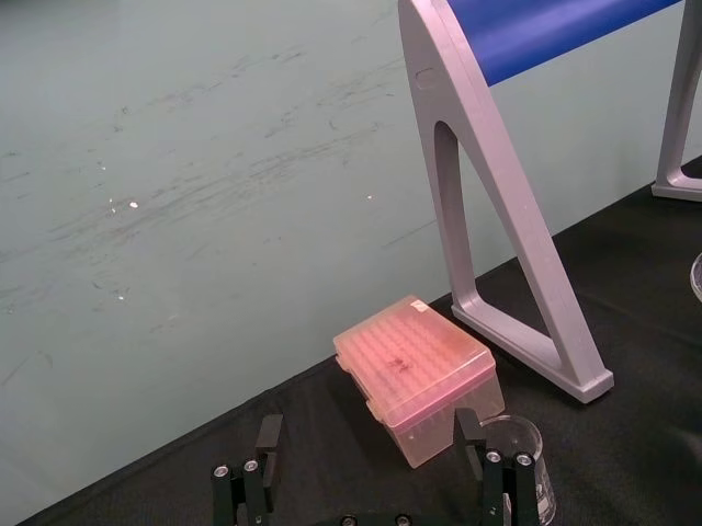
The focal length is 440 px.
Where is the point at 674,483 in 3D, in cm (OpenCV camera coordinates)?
(15.7, 10.9, 21.2)

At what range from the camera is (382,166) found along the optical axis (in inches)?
27.68

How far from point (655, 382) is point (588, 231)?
210 millimetres

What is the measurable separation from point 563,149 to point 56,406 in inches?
37.62

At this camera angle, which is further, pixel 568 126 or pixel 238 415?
pixel 568 126

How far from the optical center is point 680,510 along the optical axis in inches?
7.94

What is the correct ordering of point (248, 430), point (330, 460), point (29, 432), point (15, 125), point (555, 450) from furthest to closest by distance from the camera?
point (29, 432)
point (15, 125)
point (248, 430)
point (330, 460)
point (555, 450)

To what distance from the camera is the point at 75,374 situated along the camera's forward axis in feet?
2.176

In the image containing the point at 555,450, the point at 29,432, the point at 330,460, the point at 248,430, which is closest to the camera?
the point at 555,450

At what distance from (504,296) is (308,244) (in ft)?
1.217

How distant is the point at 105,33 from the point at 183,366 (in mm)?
489

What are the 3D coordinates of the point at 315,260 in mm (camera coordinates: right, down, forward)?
(-65, -5, 718)

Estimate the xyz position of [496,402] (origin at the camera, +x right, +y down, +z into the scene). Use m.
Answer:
(0.094, 0.093, 0.289)

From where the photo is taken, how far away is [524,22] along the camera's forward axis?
0.888 feet

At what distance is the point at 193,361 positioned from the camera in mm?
709

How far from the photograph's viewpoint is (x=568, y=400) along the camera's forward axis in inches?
11.10

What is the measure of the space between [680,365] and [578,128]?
635mm

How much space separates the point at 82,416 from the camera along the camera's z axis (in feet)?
2.259

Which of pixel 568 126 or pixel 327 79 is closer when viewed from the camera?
pixel 327 79

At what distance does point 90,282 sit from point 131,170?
175 millimetres

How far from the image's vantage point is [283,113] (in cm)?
63.6

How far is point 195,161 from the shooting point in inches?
24.40

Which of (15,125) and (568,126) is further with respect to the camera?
(568,126)
